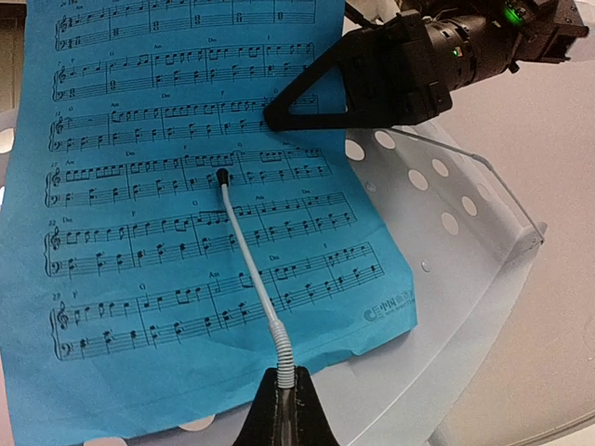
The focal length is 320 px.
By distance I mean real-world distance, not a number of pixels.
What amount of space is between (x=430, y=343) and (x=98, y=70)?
29.3 cm

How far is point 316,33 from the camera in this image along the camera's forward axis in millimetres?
177

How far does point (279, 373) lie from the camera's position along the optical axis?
0.272 feet

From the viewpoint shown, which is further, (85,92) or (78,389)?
(85,92)

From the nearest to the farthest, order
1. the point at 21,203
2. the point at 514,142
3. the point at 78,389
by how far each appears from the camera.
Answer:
the point at 78,389, the point at 21,203, the point at 514,142

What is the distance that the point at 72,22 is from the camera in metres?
0.136

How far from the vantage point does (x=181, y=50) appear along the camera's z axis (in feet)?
0.543

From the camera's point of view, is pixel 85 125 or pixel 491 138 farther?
pixel 491 138

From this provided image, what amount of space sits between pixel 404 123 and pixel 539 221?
16.01 inches

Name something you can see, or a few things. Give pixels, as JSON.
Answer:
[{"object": "pale blue perforated music stand", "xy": [447, 251]}, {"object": "thin white rod", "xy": [249, 265]}]

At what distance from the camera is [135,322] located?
0.428 ft

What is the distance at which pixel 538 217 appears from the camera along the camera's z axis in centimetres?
39.9

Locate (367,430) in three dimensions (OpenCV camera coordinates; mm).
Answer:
(47, 126, 154)

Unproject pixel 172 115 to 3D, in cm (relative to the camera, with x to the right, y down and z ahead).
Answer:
(-7.1, -6.2, 17.8)

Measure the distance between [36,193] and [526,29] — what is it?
35.2cm

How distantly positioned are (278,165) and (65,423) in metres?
0.190

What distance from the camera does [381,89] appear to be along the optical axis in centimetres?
17.6

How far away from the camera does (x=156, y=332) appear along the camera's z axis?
0.133 meters
